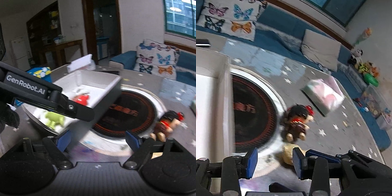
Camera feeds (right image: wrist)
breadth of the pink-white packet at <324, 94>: 124 millimetres
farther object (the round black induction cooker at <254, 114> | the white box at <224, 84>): The round black induction cooker
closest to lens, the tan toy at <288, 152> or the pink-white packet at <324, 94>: The tan toy
